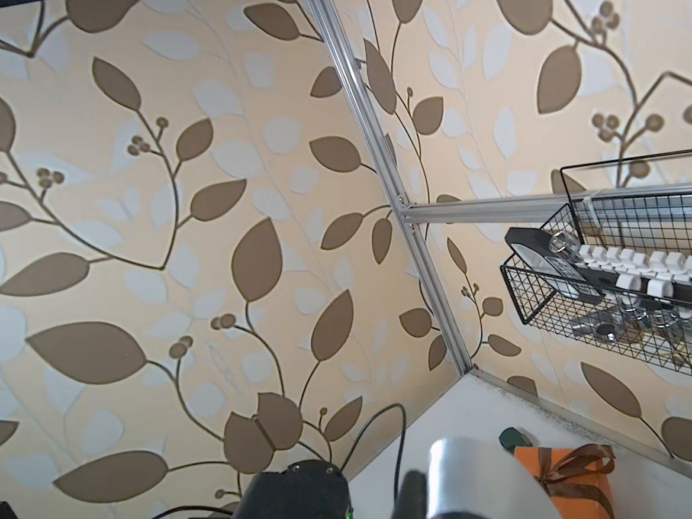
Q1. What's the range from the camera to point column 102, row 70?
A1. 75.9 centimeters.

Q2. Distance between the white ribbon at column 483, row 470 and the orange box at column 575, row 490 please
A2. 59.2 centimeters.

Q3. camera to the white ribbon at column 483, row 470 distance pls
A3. 6.8 centimeters.

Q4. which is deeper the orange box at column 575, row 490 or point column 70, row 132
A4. Point column 70, row 132.

